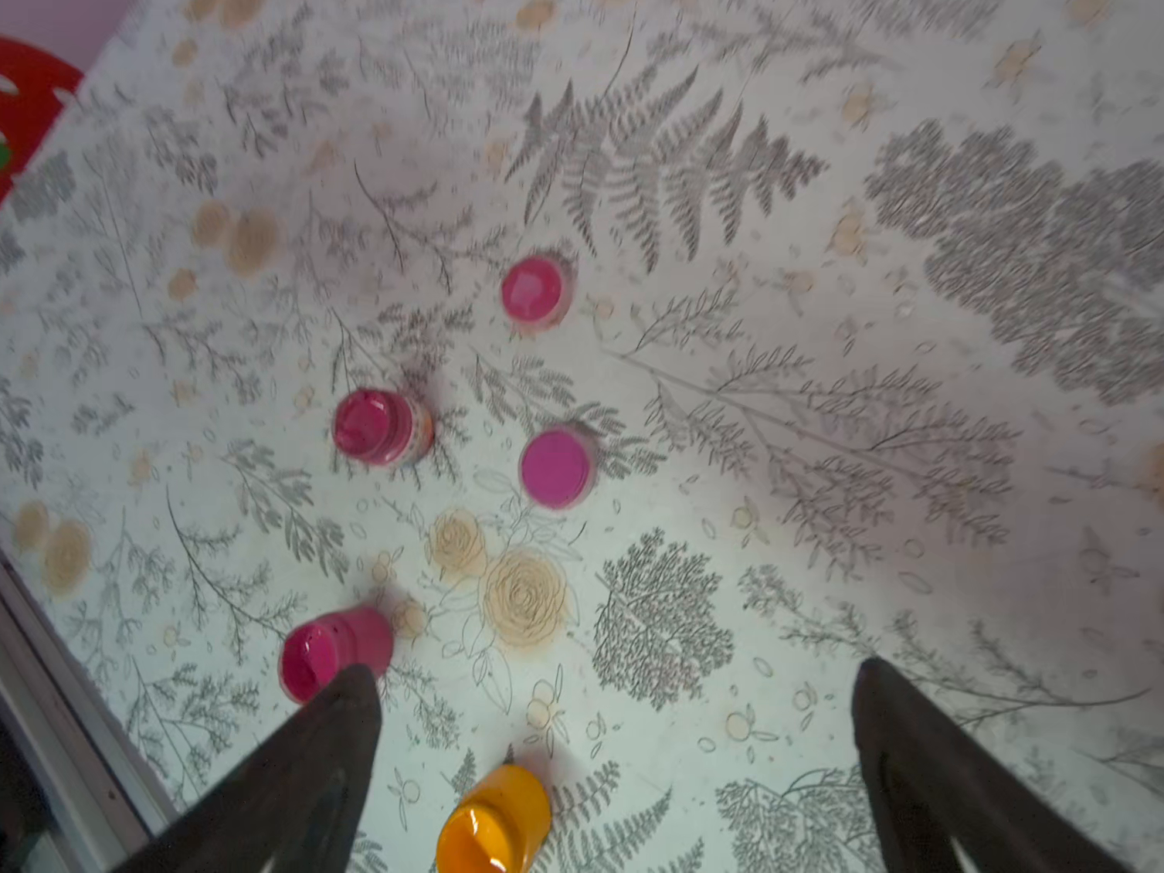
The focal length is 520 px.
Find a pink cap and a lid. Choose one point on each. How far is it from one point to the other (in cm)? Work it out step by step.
Pink cap: pixel (556, 469), depth ≈ 22.3 cm
Lid: pixel (536, 279), depth ≈ 24.4 cm
Difference in the image plane ≈ 8.1 cm
Depth difference = 24.4 − 22.3 = 2.1 cm
Straight-line distance = √(difference in the image plane² + depth difference²) = √(8.1² + 2.1²) = 8.4 cm
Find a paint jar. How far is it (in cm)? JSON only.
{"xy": [494, 832], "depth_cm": 17.9}
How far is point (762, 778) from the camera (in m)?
0.190
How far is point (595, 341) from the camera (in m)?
0.241
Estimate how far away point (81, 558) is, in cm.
29.6
